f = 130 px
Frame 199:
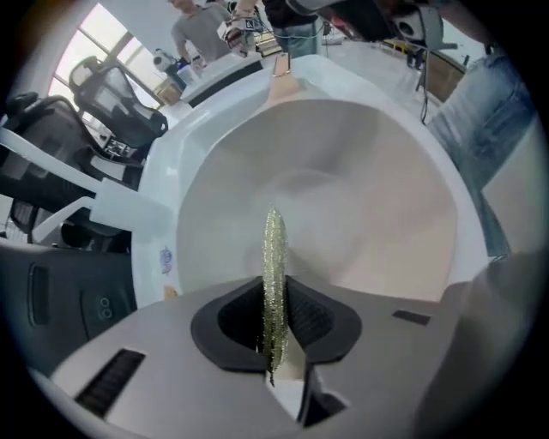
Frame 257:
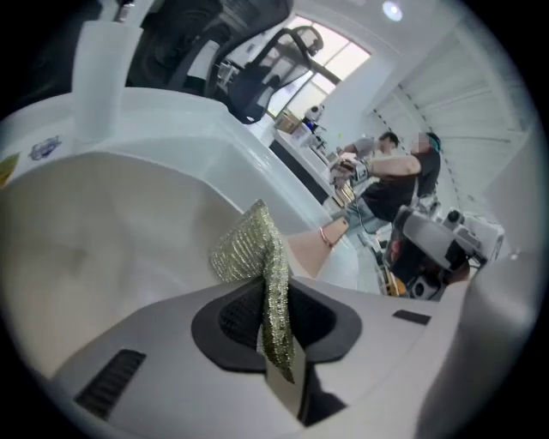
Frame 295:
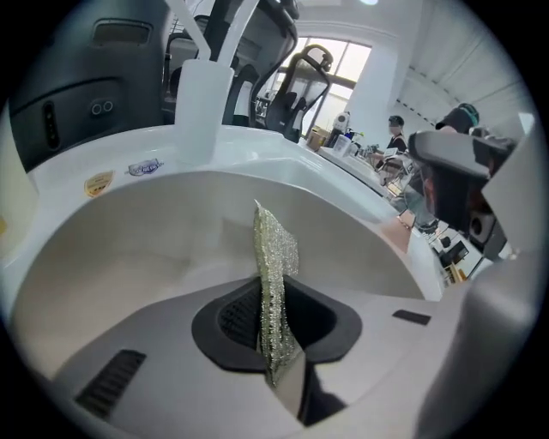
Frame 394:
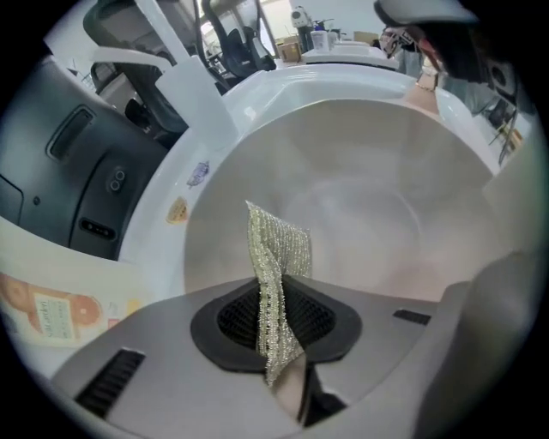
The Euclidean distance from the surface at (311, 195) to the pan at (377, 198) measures 0.09 m.
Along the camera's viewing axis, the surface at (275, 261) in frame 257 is 0.10 m out.
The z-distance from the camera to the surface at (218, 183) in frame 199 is 0.19 m.
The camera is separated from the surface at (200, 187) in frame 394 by 0.15 m.
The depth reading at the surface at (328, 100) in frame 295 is 3.49 m.
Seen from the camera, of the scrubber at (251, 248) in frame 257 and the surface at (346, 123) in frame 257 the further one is the surface at (346, 123) in frame 257.
